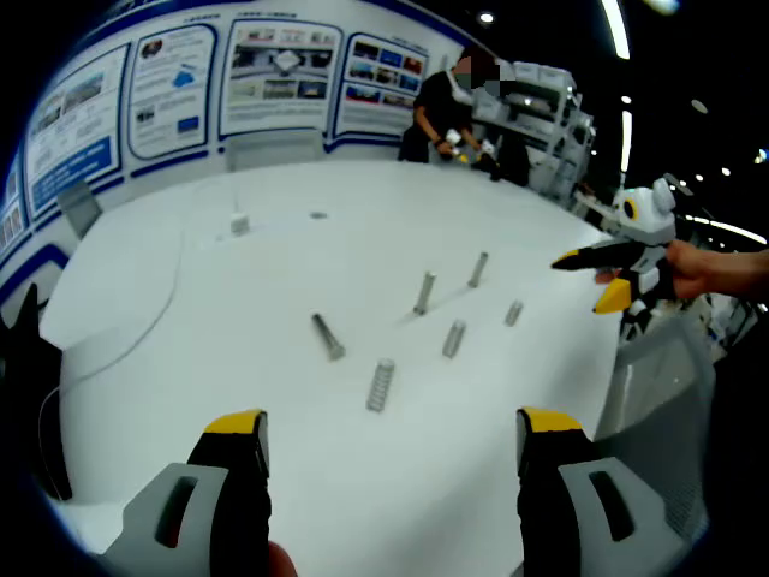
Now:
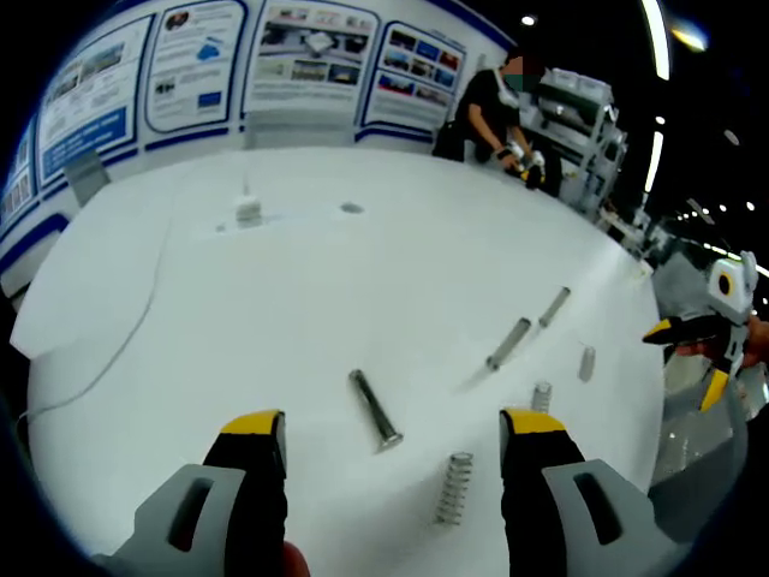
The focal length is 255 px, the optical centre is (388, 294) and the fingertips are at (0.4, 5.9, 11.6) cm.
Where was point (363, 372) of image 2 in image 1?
[321, 315]
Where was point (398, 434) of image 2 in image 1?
[340, 346]
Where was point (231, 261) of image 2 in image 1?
[231, 260]
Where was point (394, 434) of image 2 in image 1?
[337, 345]
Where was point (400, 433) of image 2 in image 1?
[342, 345]
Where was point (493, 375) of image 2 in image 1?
[420, 318]
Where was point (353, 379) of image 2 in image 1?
[313, 318]
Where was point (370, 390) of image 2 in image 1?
[324, 323]
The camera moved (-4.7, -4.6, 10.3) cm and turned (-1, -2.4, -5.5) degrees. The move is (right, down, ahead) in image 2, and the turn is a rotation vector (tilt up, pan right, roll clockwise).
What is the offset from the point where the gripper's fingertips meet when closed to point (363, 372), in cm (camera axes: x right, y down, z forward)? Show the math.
Match in image 1: (321, 315)
Lens distortion: small
Without the rotation = (321, 315) rotated by (1, 2.4, 5.5) degrees = (331, 304)
Parallax in y = 304 - 372 = -68 px
Pixels from centre = 304 - 294 = 10 px
Depth = (focal length × move down - pixels from centre × move ahead) / parallax = (255 × (-4.6) - 10 × 10.3) / (-68) = (-1173 - 103) / (-68) = -1276 / (-68) = 18.8 cm
Right of the camera ≈ -1.9 cm
Down from the camera ≈ 5.9 cm
Offset = (right, down, depth) - fingertips = (-1.9, 5.9, 18.8) - (0.4, 5.9, 11.6) = (-2.3, 0.0, 7.2) cm
Between the fingers? no
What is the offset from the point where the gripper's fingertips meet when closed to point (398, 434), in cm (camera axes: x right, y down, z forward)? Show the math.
Match in image 1: (340, 346)
Lens distortion: too large to triangulate
Depth by eye ≈ 14.6 cm
Right of the camera ≈ 0.6 cm
Down from the camera ≈ 9.0 cm
Offset = (right, down, depth) - fingertips = (0.6, 9.0, 14.6) - (0.4, 5.9, 11.6) = (0.2, 3.1, 3.0) cm
Between the fingers? no
